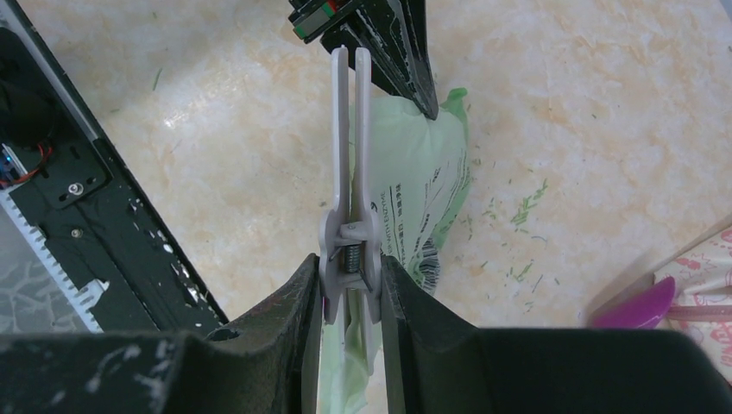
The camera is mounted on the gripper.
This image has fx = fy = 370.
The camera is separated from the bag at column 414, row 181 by 22.3 cm.
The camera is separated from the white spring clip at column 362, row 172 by 14.9 cm.
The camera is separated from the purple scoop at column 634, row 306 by 41.5 cm.
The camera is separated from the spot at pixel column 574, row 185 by 44.8 cm.
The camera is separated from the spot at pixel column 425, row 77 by 22.6 cm.
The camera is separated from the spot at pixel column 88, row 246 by 41.7 cm.
